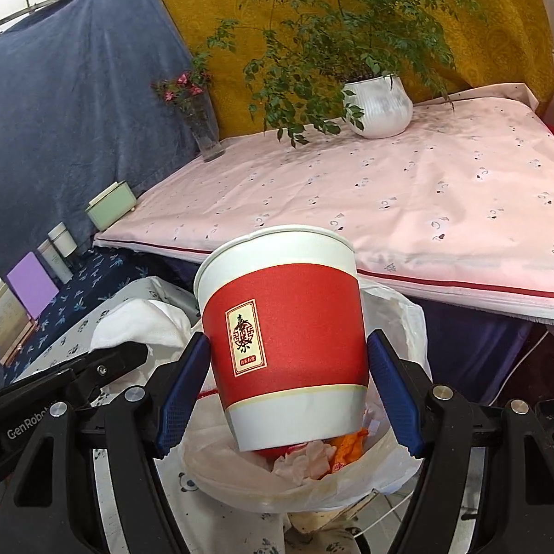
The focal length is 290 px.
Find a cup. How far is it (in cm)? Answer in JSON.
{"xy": [278, 291], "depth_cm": 10.5}
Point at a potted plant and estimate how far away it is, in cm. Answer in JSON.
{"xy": [334, 59], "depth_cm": 51.4}
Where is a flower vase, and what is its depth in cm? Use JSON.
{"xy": [194, 112], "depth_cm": 97.4}
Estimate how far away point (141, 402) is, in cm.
6.7
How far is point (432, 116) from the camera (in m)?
0.58
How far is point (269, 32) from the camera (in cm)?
53.3
